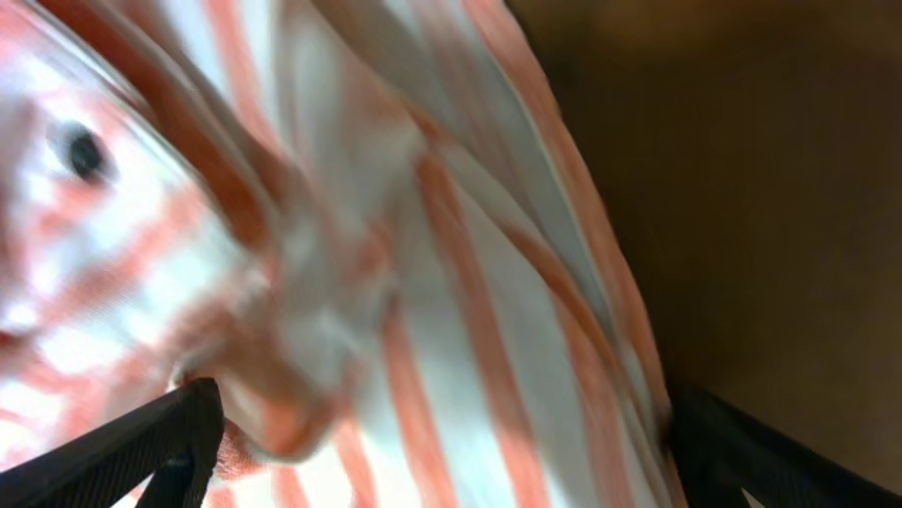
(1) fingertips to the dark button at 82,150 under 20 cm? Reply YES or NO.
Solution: YES
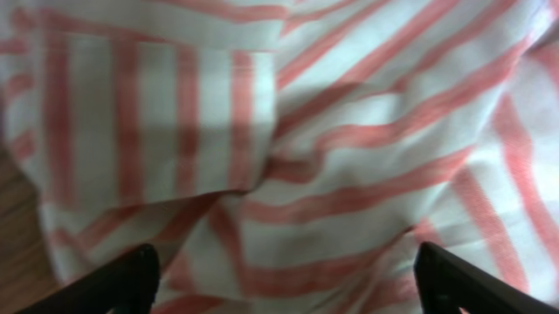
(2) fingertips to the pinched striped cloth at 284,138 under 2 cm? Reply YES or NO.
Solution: NO
